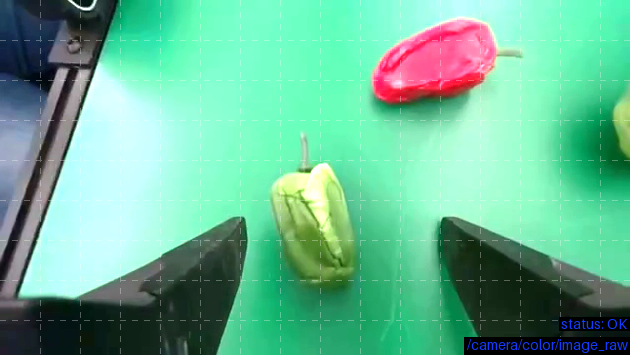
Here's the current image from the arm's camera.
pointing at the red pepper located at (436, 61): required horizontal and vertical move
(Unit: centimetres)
3.0 cm to the right, 5.5 cm up
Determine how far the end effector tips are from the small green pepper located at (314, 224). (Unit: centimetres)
~1.6 cm
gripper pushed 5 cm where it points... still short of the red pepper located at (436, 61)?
nope
